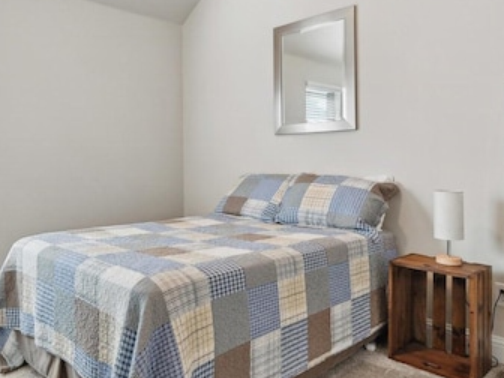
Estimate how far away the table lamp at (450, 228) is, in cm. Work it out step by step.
Edge pixels: (448, 190), (448, 265)
Real span: about 38.9 cm
Apparent span = 265 - 190 = 75 px
Focal length: about 450 px
Distance from the camera = focal length * real span / apparent span = 450 * 38.9 / 75 = 233.4 cm
